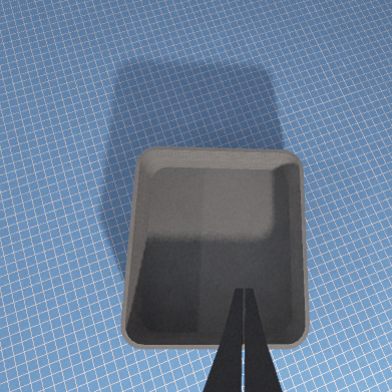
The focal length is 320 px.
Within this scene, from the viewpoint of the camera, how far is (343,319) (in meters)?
0.279

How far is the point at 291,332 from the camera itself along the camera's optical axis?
26.0 cm

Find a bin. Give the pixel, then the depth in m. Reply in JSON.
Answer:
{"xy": [214, 247], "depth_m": 0.299}

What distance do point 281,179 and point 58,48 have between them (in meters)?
0.274

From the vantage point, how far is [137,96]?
0.343 metres

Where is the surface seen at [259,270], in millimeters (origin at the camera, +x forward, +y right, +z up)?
(291, 58, -69)

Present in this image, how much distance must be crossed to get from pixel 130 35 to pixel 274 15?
0.535ft

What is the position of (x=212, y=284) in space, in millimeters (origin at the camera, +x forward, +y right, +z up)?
(293, 15, -79)

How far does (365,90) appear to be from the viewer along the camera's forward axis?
325 mm

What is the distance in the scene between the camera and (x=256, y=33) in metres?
0.350

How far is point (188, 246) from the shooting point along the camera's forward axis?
0.302m

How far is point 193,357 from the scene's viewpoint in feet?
0.931

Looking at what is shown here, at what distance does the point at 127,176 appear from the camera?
32.4 centimetres
